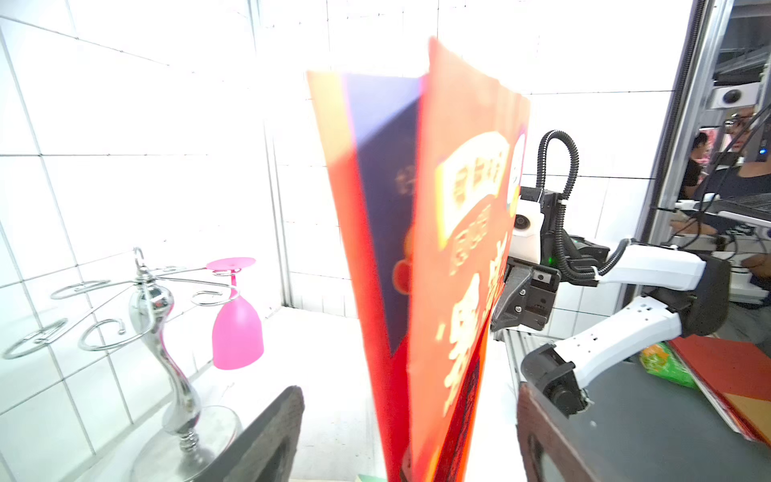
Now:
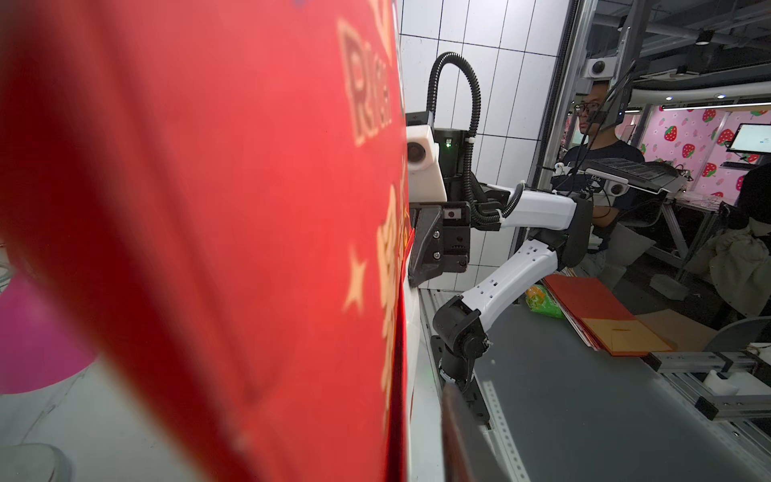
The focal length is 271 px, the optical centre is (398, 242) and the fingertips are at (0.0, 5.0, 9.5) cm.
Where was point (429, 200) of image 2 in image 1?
[523, 258]
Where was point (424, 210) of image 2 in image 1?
[516, 268]
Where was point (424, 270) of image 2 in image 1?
[505, 319]
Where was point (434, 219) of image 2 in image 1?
[523, 279]
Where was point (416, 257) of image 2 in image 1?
[501, 307]
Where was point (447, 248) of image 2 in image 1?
[530, 305]
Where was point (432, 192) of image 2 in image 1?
[527, 253]
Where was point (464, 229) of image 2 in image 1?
[549, 293]
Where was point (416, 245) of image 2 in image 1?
[503, 297]
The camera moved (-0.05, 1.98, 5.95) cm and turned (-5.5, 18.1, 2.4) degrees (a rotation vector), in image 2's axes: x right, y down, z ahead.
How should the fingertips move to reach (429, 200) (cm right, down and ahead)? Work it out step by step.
Match in image 1: (523, 258)
Lens distortion: small, but non-square pixels can throw off triangulation
Estimated depth ~ 27.6 cm
Right of the camera ~ 3.1 cm
Down from the camera ~ -4.0 cm
Offset = (right, down, depth) - fingertips = (3.1, -4.0, 27.6) - (0.0, 5.0, 9.5) = (3.1, -9.0, 18.1) cm
If I closed now, would that point be between the fingertips? no
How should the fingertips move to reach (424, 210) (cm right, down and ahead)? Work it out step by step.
Match in image 1: (516, 268)
Lens distortion: small, but non-square pixels can throw off triangulation
Estimated depth ~ 26.2 cm
Right of the camera ~ 2.5 cm
Down from the camera ~ -2.9 cm
Offset = (right, down, depth) - fingertips = (2.5, -2.9, 26.2) - (0.0, 5.0, 9.5) = (2.5, -7.9, 16.7) cm
If I closed now, would that point be between the fingertips? no
